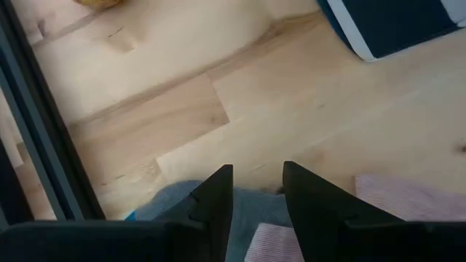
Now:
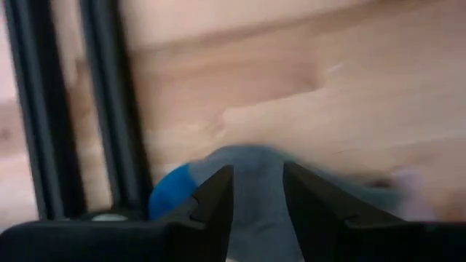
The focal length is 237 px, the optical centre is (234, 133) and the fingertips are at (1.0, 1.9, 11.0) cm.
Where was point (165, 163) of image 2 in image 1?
[118, 214]
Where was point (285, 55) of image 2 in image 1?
[193, 102]
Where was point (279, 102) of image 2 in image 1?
[198, 140]
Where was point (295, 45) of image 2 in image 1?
[198, 92]
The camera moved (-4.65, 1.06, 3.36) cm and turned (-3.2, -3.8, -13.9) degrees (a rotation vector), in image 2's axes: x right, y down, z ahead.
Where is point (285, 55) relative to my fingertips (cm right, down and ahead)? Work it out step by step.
Match in image 1: (193, 102)
Lens distortion: small
With the camera's turn undone = (193, 102) rotated by (3.2, 3.8, 13.9) degrees = (219, 82)
Parallax in x = 219 − 285 = -66 px
Pixels from centre = 219 − 234 = -15 px
Depth = (focal length × move right − pixels from centre × move ahead) ÷ parallax = (237 × (-4.65) − (-15) × 3.36) ÷ (-66) = (-1102.05 − (-50.4)) ÷ (-66) = -1051.65 ÷ (-66) = 15.9 cm
Right of the camera = (x − centre x) × depth ÷ focal length = (285 − 234) × 15.9 ÷ 237 = 3.4 cm
Down from the camera = (y − centre y) × depth ÷ focal length = (55 − 133) × 15.9 ÷ 237 = -5.2 cm
Offset = (right, down, depth) − fingertips = (3.4, -5.2, 15.9) − (1.0, 1.9, 11.0) = (2.4, -7.1, 4.9) cm
Is that point where the fingertips would close? no
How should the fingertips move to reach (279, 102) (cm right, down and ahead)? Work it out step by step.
Match in image 1: (198, 140)
Lens distortion: small
With the camera's turn undone = (198, 140) rotated by (3.2, 3.8, 13.9) degrees = (215, 120)
Parallax in x = 215 − 279 = -64 px
Pixels from centre = 215 − 234 = -19 px
Depth = (focal length × move right − pixels from centre × move ahead) ÷ parallax = (237 × (-4.65) − (-19) × 3.36) ÷ (-64) = (-1102.05 − (-63.84)) ÷ (-64) = -1038.21 ÷ (-64) = 16.2 cm
Right of the camera = (x − centre x) × depth ÷ focal length = (279 − 234) × 16.2 ÷ 237 = 3.1 cm
Down from the camera = (y − centre y) × depth ÷ focal length = (102 − 133) × 16.2 ÷ 237 = -2.1 cm
Offset = (right, down, depth) − fingertips = (3.1, -2.1, 16.2) − (1.0, 1.9, 11.0) = (2.1, -4.0, 5.2) cm
Is that point where the fingertips would close? no
